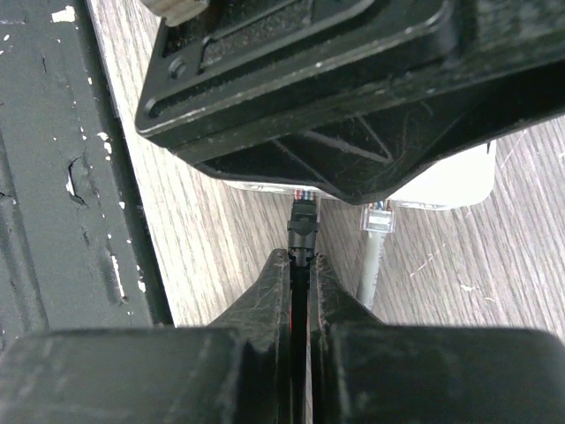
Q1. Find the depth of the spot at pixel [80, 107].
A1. Approximately 15.8 centimetres.

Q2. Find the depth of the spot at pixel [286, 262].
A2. Approximately 12.8 centimetres.

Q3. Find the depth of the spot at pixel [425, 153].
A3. Approximately 8.9 centimetres.

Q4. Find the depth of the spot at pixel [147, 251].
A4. Approximately 15.6 centimetres.

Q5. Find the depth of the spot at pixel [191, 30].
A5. Approximately 6.9 centimetres.

